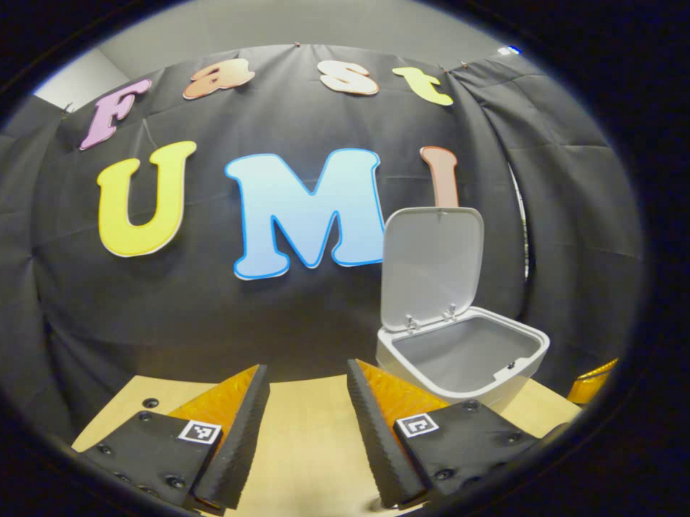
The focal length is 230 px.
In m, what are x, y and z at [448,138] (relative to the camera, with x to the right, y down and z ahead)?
(0.398, -0.485, 0.669)

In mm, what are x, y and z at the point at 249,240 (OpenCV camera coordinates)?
(-226, -51, 509)

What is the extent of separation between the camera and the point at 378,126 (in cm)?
60.3

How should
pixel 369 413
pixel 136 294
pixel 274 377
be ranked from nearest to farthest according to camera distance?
pixel 369 413 → pixel 136 294 → pixel 274 377

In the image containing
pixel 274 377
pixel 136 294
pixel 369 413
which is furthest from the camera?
pixel 274 377

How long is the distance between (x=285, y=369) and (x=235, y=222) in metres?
0.482

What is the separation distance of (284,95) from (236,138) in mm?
237

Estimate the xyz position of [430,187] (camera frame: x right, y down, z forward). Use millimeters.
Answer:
(274, -245, 652)

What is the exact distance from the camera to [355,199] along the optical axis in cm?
57.6

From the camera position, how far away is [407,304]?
343mm

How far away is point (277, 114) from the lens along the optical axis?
0.522 metres

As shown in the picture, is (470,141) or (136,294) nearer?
(136,294)

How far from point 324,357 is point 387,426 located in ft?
1.931

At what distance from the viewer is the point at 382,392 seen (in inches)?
4.03

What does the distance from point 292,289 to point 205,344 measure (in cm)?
30.6

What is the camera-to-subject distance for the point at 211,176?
1.583ft

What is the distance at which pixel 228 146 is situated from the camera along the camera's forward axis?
491 mm

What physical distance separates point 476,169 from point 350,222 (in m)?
0.558

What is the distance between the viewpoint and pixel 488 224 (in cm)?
69.2

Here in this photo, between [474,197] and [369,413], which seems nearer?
[369,413]

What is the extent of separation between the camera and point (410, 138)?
63.2cm

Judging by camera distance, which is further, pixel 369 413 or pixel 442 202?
pixel 442 202

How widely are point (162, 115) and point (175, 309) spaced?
0.702 m
